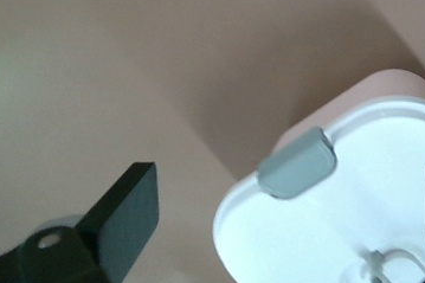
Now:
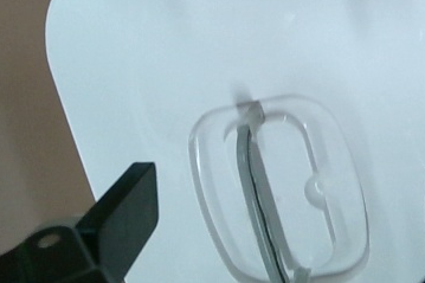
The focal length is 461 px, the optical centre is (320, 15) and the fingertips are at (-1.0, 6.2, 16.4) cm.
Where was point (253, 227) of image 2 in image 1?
out of view
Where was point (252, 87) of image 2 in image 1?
[368, 243]
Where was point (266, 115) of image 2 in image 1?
[384, 255]
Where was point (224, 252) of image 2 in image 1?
out of view
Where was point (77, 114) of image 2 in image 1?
out of view
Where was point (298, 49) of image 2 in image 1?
[388, 211]
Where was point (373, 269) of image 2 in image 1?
out of view
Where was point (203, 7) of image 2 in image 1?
[314, 208]
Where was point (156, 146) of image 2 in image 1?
out of view
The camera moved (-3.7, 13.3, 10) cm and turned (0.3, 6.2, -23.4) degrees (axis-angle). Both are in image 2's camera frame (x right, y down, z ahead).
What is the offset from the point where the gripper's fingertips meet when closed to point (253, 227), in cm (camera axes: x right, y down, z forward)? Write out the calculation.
In image 1: out of view, so can't triangulate
Depth by eye ≈ 27.9 cm
Right of the camera = (x − centre x) × depth ÷ focal length = (253 − 320) × 27.9 ÷ 461 = -4.1 cm
Down from the camera = (y − centre y) × depth ÷ focal length = (227 − 15) × 27.9 ÷ 461 = 12.8 cm
Offset = (right, down, depth) − fingertips = (-4.1, 12.8, 27.9) − (-1.0, 6.2, 16.4) = (-3.1, 6.6, 11.5) cm
Between the fingers? no
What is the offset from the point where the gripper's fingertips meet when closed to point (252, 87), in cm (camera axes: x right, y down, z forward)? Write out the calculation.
In image 1: (368, 243)
Lens distortion: small
With the camera's turn undone = (368, 243) rotated by (-0.3, -6.2, 23.4) degrees = (224, 237)
Disparity in y = 237 − 87 = 150 px
Pixels from centre = 237 − 15 = 222 px
Depth = (focal length × move down − pixels from centre × move ahead) ÷ disparity = (461 × 13.3 − 222 × 10) ÷ 150 = (6131.3 − 2220) ÷ 150 = 3911.3 ÷ 150 = 26.1 cm
Right of the camera = (x − centre x) × depth ÷ focal length = (252 − 320) × 26.1 ÷ 461 = -3.8 cm
Down from the camera = (y − centre y) × depth ÷ focal length = (87 − 15) × 26.1 ÷ 461 = 4.1 cm
Offset = (right, down, depth) − fingertips = (-3.8, 4.1, 26.1) − (-1.0, 6.2, 16.4) = (-2.8, -2.1, 9.7) cm
Between the fingers? no
